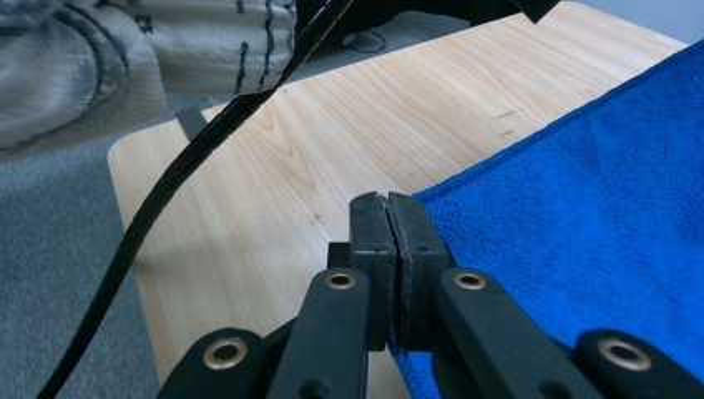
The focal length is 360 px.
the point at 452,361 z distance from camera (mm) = 66
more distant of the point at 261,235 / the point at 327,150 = point at 327,150
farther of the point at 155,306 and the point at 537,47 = point at 537,47
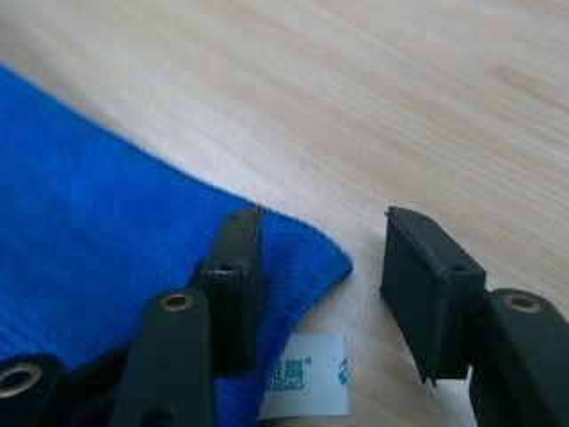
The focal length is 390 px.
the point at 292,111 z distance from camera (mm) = 137
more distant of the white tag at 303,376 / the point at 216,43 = point at 216,43
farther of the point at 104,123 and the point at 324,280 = point at 104,123
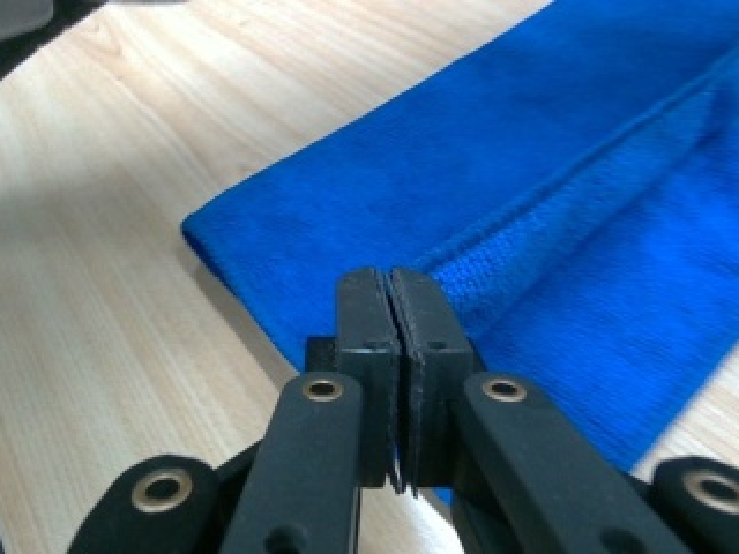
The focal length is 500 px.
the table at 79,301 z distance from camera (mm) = 178
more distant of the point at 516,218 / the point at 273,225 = point at 273,225
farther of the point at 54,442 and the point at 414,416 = point at 54,442
